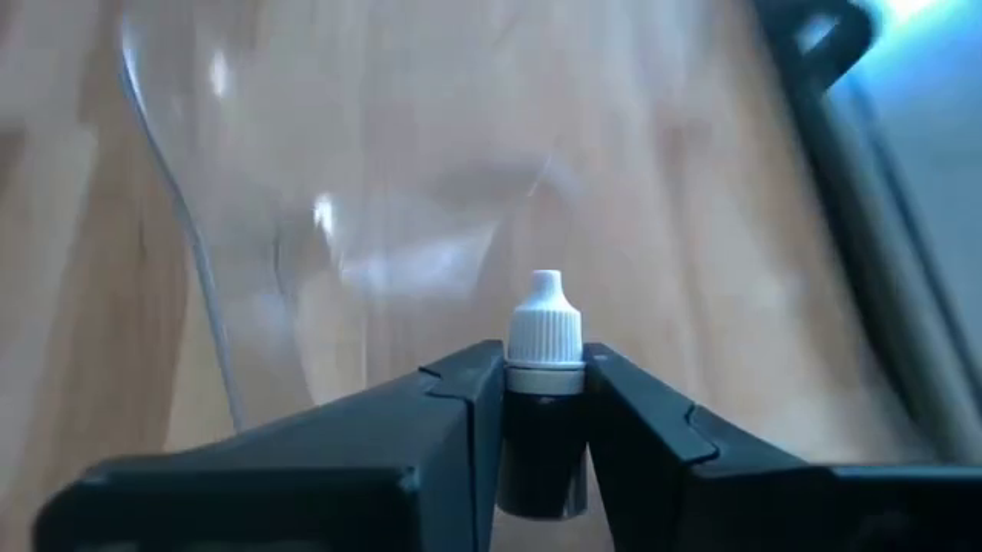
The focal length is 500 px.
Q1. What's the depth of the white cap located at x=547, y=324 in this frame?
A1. Approximately 9.8 cm.

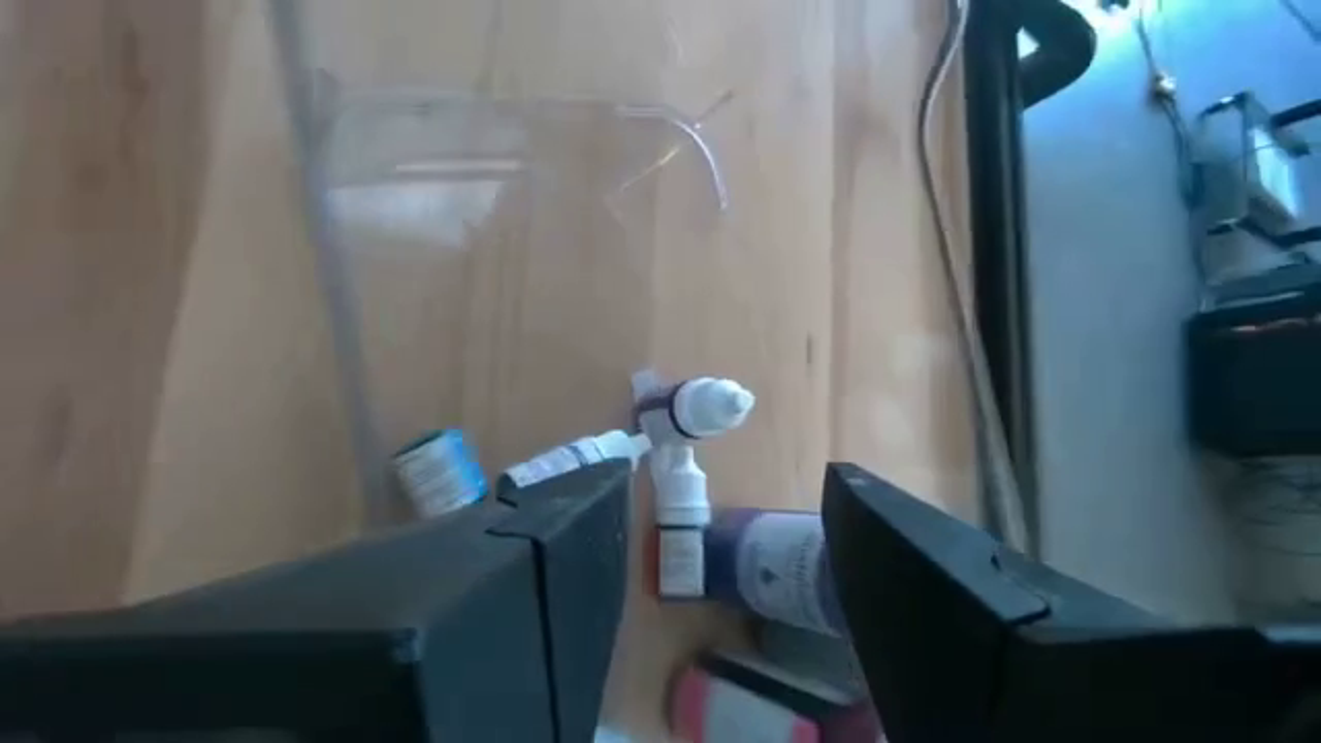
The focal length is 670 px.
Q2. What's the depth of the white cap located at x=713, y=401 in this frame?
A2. Approximately 21.4 cm.

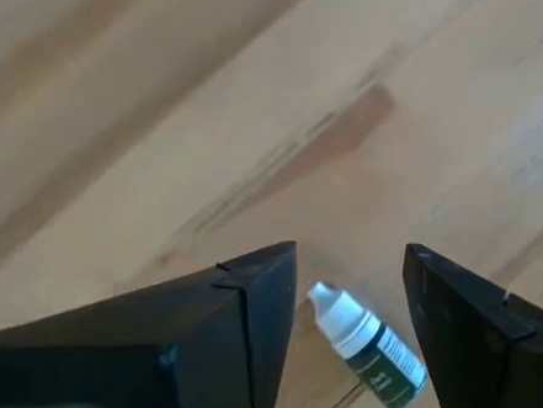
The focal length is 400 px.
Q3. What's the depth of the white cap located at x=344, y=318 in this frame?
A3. Approximately 13.2 cm.

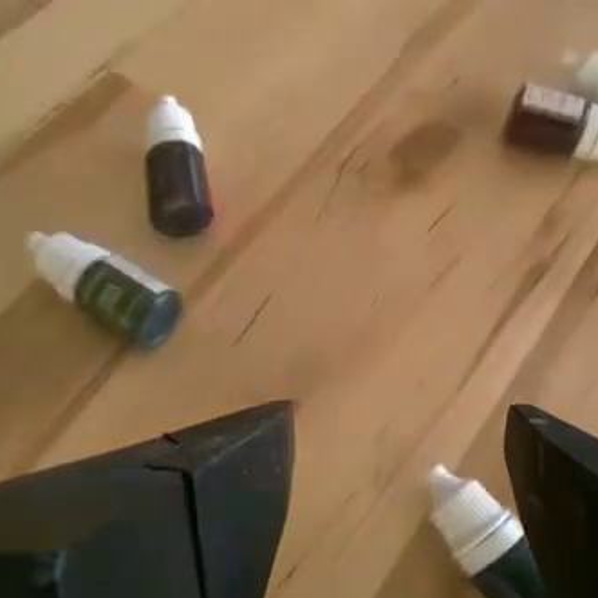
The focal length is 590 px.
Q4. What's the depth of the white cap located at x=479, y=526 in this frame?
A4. Approximately 14.2 cm.

